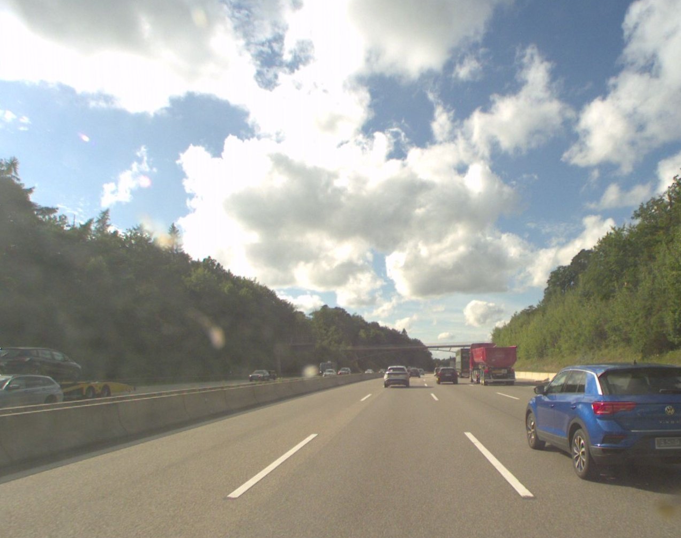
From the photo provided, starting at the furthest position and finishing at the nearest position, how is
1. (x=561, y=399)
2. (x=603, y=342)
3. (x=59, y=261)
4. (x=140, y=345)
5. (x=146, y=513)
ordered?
(x=140, y=345)
(x=59, y=261)
(x=603, y=342)
(x=561, y=399)
(x=146, y=513)

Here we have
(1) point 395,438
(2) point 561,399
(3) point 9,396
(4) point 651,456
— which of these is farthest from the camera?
(3) point 9,396

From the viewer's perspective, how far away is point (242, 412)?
1817 centimetres

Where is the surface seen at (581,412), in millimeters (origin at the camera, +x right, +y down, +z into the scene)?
(3147, 1827, 6285)

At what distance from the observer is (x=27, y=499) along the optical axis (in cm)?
632

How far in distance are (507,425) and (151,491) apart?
29.6 feet

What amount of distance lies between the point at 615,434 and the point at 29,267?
75.4 m

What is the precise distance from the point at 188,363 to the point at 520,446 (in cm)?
7575

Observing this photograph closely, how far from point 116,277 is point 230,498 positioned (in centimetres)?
7338

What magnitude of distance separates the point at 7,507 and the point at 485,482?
18.5 ft

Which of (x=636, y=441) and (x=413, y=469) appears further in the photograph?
(x=413, y=469)

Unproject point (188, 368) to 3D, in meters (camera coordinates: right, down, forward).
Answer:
(-21.83, 14.74, 77.26)

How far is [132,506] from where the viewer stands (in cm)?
583

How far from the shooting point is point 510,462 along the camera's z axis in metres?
7.47

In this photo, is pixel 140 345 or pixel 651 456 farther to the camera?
pixel 140 345

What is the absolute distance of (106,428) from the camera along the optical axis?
11.5 meters

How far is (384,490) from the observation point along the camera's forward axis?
6146mm

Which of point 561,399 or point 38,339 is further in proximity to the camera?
point 38,339

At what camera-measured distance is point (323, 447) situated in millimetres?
9678

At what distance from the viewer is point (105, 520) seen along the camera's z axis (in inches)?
208

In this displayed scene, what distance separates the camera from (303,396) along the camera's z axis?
2735 centimetres

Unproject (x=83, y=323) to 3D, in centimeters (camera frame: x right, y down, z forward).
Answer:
(-2783, 632, 6017)

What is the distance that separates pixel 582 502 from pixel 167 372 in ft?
231
